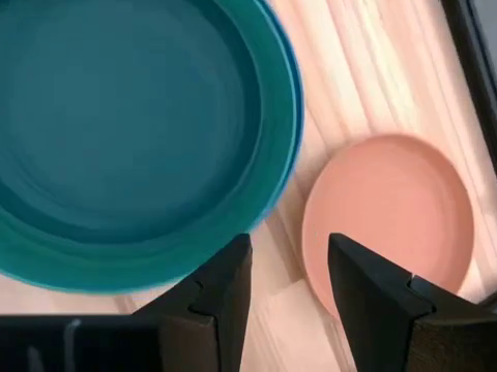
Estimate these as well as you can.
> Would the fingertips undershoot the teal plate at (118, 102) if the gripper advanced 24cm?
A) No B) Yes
A
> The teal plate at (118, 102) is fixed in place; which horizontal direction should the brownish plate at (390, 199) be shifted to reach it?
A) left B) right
A
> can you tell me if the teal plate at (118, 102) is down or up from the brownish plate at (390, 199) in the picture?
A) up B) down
A
